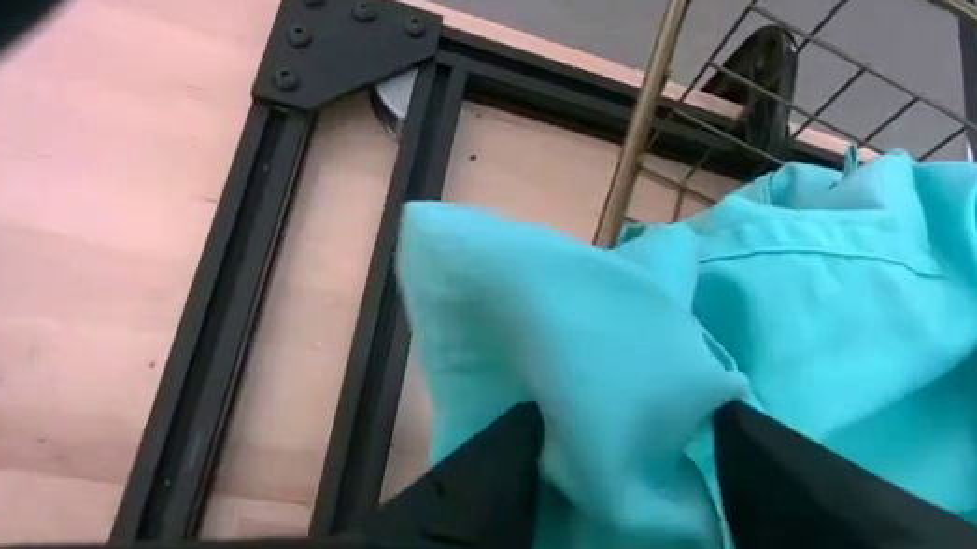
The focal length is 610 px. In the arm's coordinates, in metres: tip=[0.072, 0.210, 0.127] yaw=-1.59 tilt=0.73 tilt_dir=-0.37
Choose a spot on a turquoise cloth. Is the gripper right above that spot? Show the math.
Turquoise cloth: pixel (925, 310)
Where the gripper would land: (635, 431)
Error right in the image ≈ 0.086 m
Error up in the image ≈ 0.037 m
Image right, in the arm's axes = (cos(yaw), sin(yaw)) = (cos(-1.59), sin(-1.59)) = (-0.019, -1.000)
Image up, in the arm's axes = (-sin(yaw), cos(yaw)) = (1.000, -0.019)
Move = error right × image right + error up × image up = 0.086 × (-0.019, -1.000) + 0.037 × (1.000, -0.019) = (0.035, -0.087) m
New position = tip + move = (0.072, 0.210) + (0.035, -0.087) = (0.107, 0.123) m
Distance to move = √(0.035² + (-0.087)²) = 0.094 m
Lined up (within 0.02 m)? 0.094 ≥ 0.02, so no
